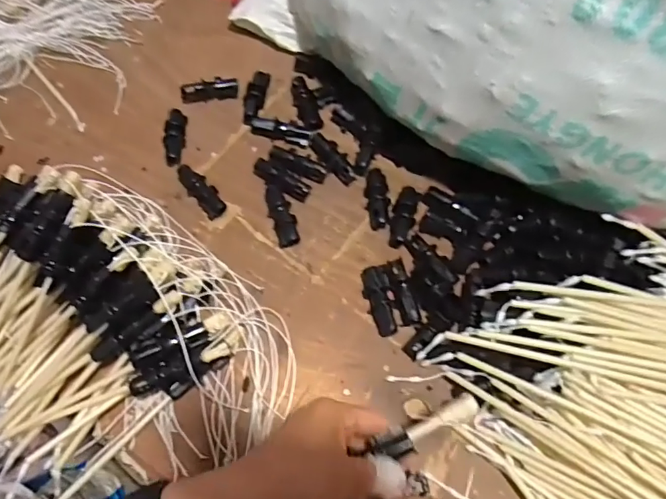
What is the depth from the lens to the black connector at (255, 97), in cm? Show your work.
Edges: (262, 71), (247, 124)
Actual span across the view ~ 6.3 cm
Span in pixels = sqrt((262 - 247)**2 + (124 - 71)**2) = 55 px
Focal length ~ 480 px
Depth = focal length * actual span / span in pixels = 480 * 6.3 / 55 = 55.0 cm
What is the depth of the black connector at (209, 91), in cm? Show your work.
Edges: (180, 92), (239, 86)
Actual span across the view ~ 6.8 cm
Span in pixels = sqrt((239 - 180)**2 + (92 - 86)**2) = 59 px
Depth = focal length * actual span / span in pixels = 480 * 6.8 / 59 = 55.3 cm
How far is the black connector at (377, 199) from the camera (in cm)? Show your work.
Edges: (372, 168), (382, 229)
Actual span across the view ~ 6.4 cm
Span in pixels = sqrt((382 - 372)**2 + (229 - 168)**2) = 62 px
Depth = focal length * actual span / span in pixels = 480 * 6.4 / 62 = 49.5 cm
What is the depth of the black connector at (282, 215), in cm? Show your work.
Edges: (270, 183), (292, 246)
Actual span across the view ~ 6.8 cm
Span in pixels = sqrt((292 - 270)**2 + (246 - 183)**2) = 67 px
Depth = focal length * actual span / span in pixels = 480 * 6.8 / 67 = 48.7 cm
